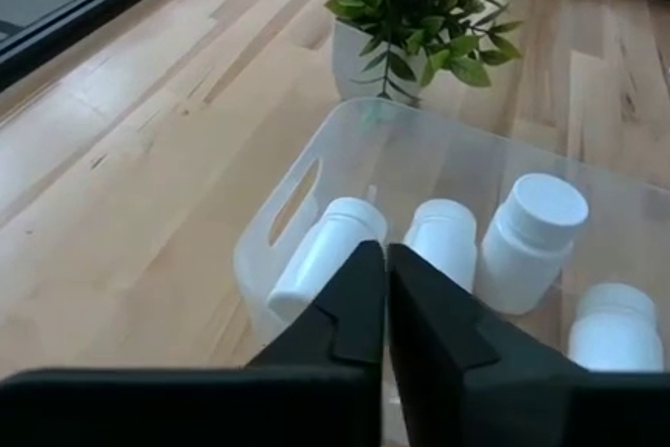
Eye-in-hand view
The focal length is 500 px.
**Judging by the image, how wide do you think the white cap at pixel <545, 208> is? Round it.**
3 centimeters

**How far does the white cap at pixel <545, 208> lie from the point of view of this shot? Round it.**
24 centimeters

